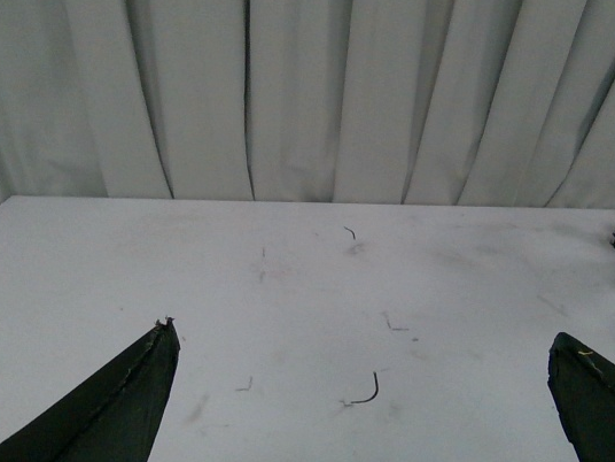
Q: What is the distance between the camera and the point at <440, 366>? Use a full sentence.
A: Seen from the camera, the point at <440, 366> lies at a depth of 42.8 centimeters.
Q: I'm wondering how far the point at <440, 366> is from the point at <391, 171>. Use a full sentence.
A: The point at <391, 171> and the point at <440, 366> are 31.2 centimeters apart.
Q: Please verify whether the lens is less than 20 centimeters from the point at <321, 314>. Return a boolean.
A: False
